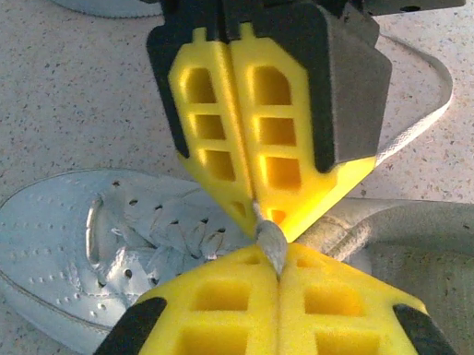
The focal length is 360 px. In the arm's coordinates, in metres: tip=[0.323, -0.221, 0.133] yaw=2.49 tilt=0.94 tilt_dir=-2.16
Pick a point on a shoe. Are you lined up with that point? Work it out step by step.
Shoe: pixel (81, 242)
Spot straight below the gripper: (299, 291)
Error right in the image ≈ -0.091 m
Error up in the image ≈ 0.015 m
Image right, in the arm's axes = (cos(yaw), sin(yaw)) = (cos(2.49), sin(2.49)) = (-0.795, 0.606)
Image up, in the arm's axes = (-sin(yaw), cos(yaw)) = (-0.606, -0.795)
Move = error right * image right + error up * image up = -0.091 * (-0.795, 0.606) + 0.015 * (-0.606, -0.795) = (0.063, -0.067) m
Target = tip + move = (0.323, -0.221) + (0.063, -0.067) = (0.386, -0.288) m
Distance to move = sqrt(0.063^2 + (-0.067)^2) = 0.092 m
Lined up (within 0.02 m)? 0.092 >= 0.02, so no
